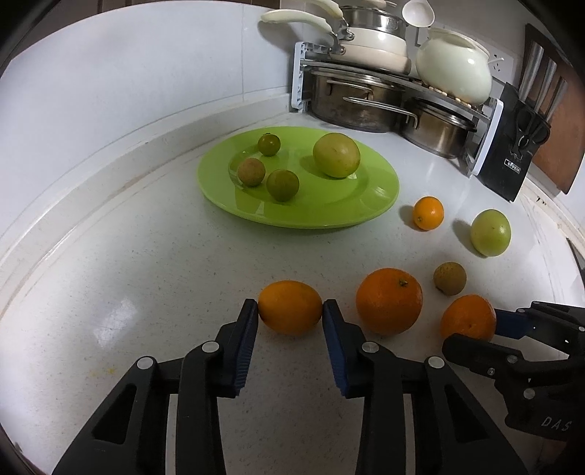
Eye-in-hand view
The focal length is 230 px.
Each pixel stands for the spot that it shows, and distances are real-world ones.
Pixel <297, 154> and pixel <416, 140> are 282 mm apart.
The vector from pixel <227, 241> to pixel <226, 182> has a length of 67 mm.
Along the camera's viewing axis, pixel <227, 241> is 174 mm out.
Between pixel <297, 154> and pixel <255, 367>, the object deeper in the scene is pixel <297, 154>.
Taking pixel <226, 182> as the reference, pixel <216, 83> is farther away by 67 mm.
